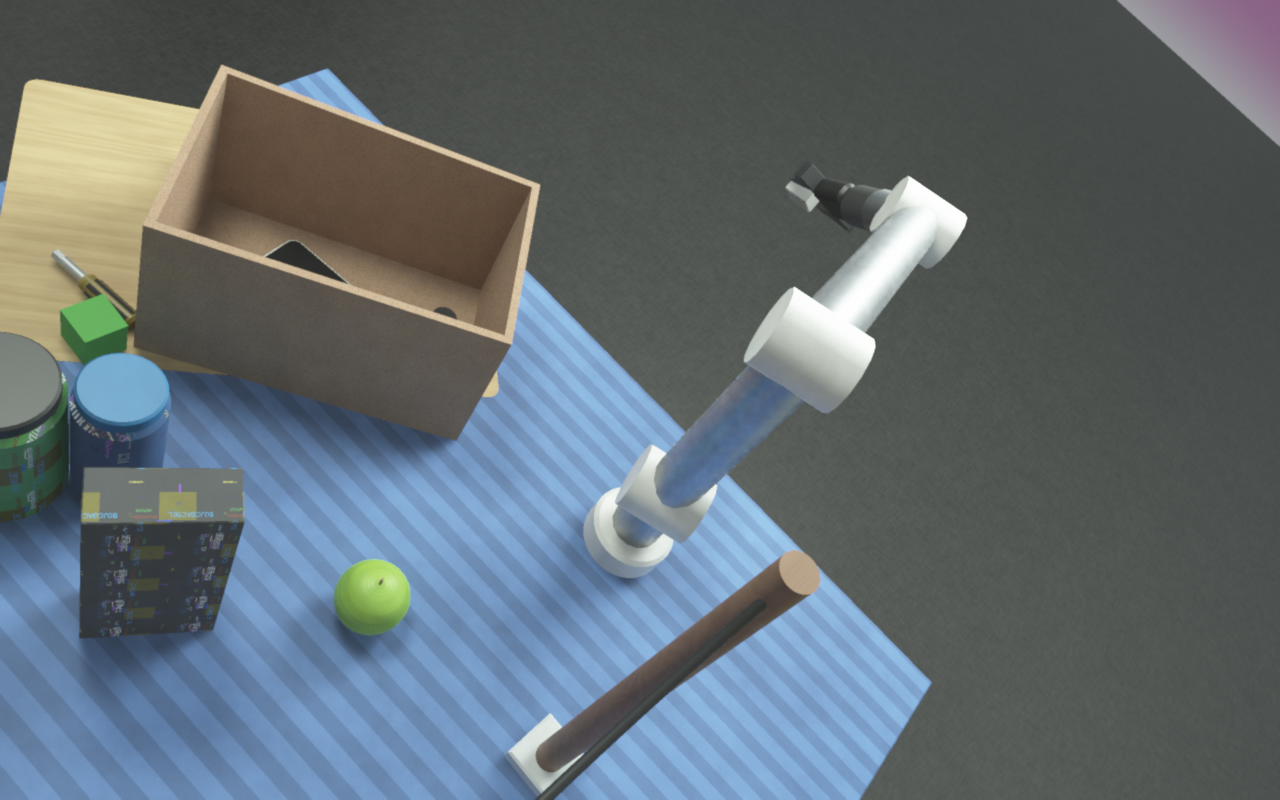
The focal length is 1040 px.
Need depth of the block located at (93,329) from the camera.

The distance from the camera to the block located at (93,329) comes out to 87.7cm.

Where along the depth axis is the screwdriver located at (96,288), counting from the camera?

Along the camera's viewing axis, the screwdriver located at (96,288) is 92.0cm out.

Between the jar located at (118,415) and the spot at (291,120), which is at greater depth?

Of the jar located at (118,415) and the spot at (291,120), the one with the larger depth is the spot at (291,120).

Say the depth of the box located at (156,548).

Along the camera's viewing axis, the box located at (156,548) is 68.0cm out.

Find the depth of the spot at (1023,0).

From the viewpoint of this photo, the spot at (1023,0) is 407.9cm away.

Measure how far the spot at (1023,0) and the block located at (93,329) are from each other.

The spot at (1023,0) and the block located at (93,329) sit about 405.5cm from each other.

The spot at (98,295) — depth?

The spot at (98,295) has a depth from the camera of 91.8cm.

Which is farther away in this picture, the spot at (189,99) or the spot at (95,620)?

Of the spot at (189,99) and the spot at (95,620), the more distant from the viewpoint is the spot at (189,99).

